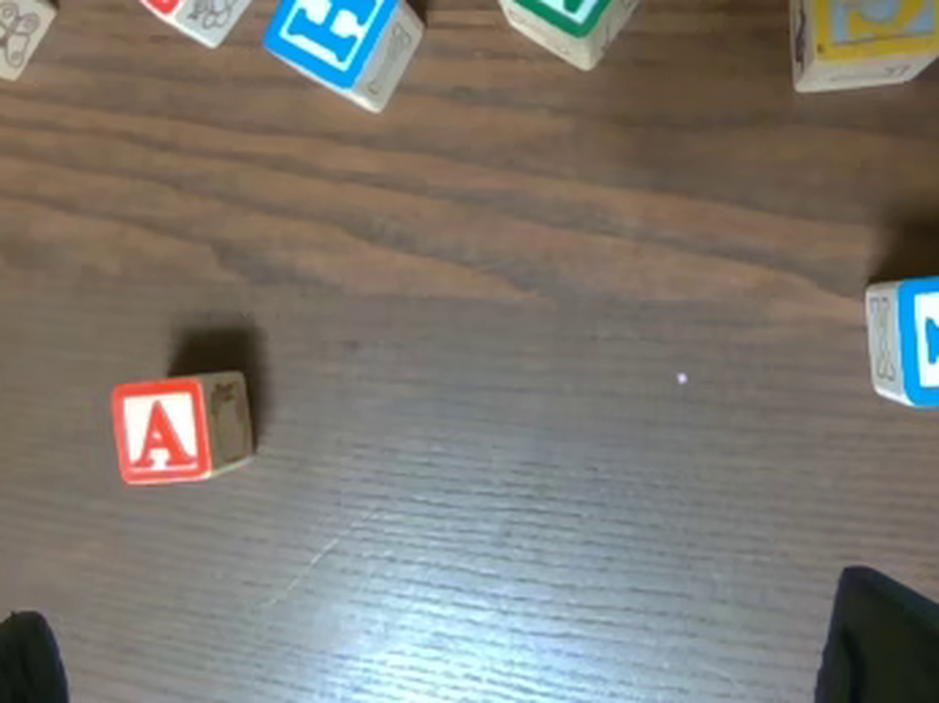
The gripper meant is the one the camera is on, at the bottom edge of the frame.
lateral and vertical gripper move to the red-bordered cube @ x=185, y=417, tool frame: left by 6.8cm, down by 5.2cm
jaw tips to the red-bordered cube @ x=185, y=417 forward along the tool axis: 14.8cm
